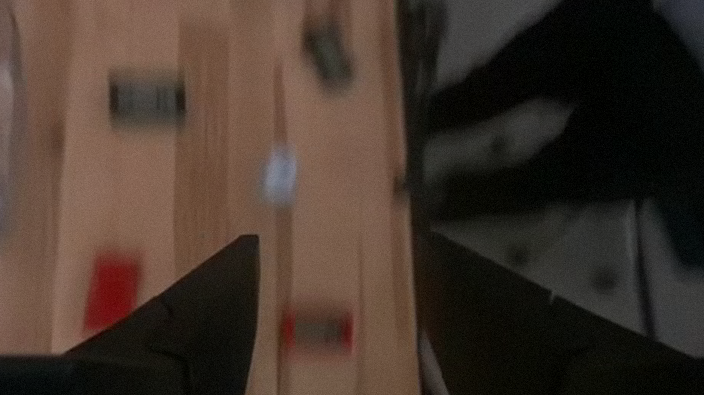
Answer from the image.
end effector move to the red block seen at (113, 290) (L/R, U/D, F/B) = left: 15.9 cm; down: 16.8 cm; forward: 23.8 cm
